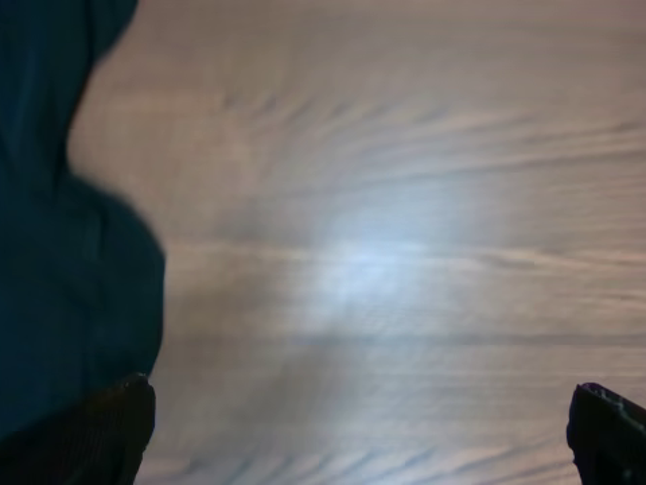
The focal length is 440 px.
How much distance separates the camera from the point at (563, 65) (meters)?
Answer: Approximately 0.38 m.
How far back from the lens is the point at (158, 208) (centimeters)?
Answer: Approximately 35 cm.
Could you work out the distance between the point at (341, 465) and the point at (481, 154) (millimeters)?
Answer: Approximately 281 mm.
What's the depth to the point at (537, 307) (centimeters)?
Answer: Approximately 36 cm.
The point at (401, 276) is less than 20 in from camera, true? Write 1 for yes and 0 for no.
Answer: 1
